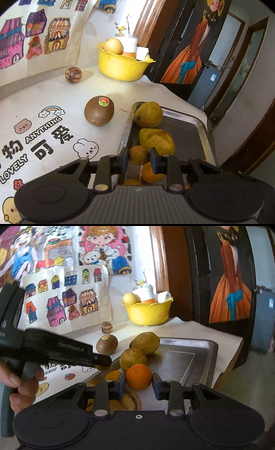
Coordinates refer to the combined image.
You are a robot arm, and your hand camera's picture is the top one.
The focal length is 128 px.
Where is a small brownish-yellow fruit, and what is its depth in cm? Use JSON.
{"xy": [138, 154], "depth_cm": 12.9}
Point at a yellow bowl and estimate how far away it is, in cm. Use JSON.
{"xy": [120, 66], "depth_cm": 36.1}
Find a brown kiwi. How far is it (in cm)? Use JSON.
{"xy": [99, 110], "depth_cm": 20.7}
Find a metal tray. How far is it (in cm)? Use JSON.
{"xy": [192, 136], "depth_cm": 29.5}
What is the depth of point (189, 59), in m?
0.894
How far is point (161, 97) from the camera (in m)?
0.430
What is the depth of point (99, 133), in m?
0.220
